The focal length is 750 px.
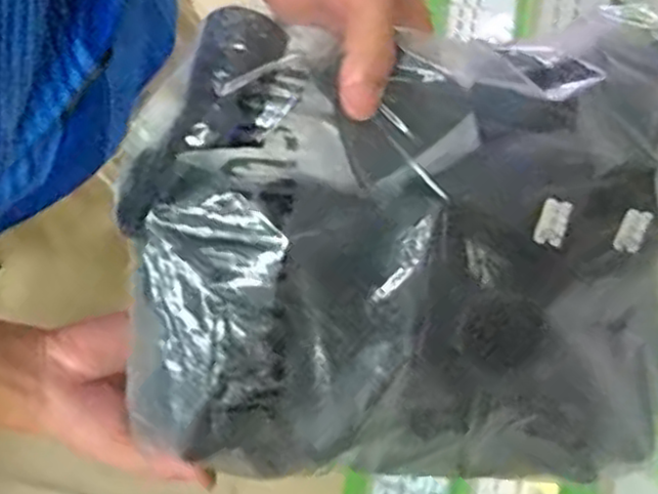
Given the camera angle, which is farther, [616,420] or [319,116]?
[616,420]

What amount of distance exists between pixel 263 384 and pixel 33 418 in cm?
15.5

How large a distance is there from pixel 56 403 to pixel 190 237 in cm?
15.2

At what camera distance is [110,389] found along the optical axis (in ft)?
1.50

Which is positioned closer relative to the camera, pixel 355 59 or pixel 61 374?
pixel 355 59

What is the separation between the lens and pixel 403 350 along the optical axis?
398mm

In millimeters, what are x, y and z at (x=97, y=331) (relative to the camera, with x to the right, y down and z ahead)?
(-141, 51, 455)

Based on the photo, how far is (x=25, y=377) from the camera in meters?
0.44

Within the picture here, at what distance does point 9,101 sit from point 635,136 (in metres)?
0.34

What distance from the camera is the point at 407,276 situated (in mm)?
388

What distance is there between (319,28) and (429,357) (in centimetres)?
18.3

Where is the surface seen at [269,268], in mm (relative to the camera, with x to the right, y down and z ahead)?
(-30, 10, 372)

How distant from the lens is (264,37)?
0.39 meters

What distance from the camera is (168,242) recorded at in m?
0.38

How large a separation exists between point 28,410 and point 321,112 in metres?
0.25

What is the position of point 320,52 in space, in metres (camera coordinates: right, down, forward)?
(-0.004, -0.104, 0.393)

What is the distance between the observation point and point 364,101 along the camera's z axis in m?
0.36

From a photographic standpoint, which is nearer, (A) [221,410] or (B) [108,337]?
(A) [221,410]

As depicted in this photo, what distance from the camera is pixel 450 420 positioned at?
434 millimetres

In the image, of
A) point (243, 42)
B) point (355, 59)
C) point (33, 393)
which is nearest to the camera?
point (355, 59)

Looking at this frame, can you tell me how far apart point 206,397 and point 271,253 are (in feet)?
0.27

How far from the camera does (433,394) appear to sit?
0.42 meters

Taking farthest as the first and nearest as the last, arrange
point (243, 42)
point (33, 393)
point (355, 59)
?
point (33, 393), point (243, 42), point (355, 59)
